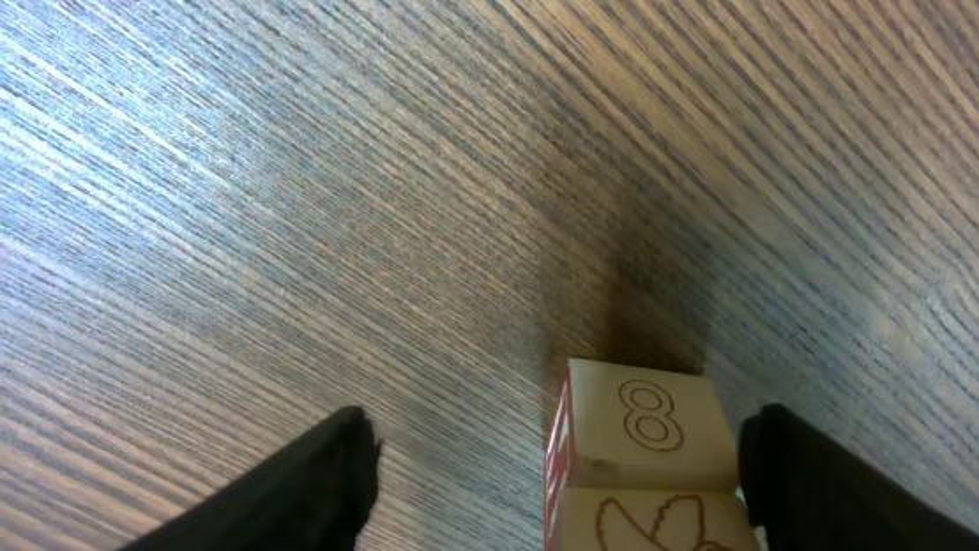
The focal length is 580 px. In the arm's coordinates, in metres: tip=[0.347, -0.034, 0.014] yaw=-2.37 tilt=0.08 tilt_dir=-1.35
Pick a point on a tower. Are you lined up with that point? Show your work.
Tower: at (645, 445)
Where the gripper would land: (558, 397)
Error right in the picture: about 0.016 m
Error up in the picture: about -0.005 m
Picture right, in the arm's axes = (cos(yaw), sin(yaw)) = (cos(-2.37), sin(-2.37)) = (-0.717, -0.697)
Picture up, in the arm's axes = (-sin(yaw), cos(yaw)) = (0.697, -0.717)
Move = error right * picture right + error up * picture up = 0.016 * (-0.717, -0.697) + (-0.005) * (0.697, -0.717) = (-0.015, -0.008) m
New position = tip + move = (0.347, -0.034) + (-0.015, -0.008) = (0.332, -0.042) m
Length of the move = sqrt((-0.015)^2 + (-0.008)^2) = 0.017 m
Lined up (within 0.02 m)? 0.017 < 0.02, so yes
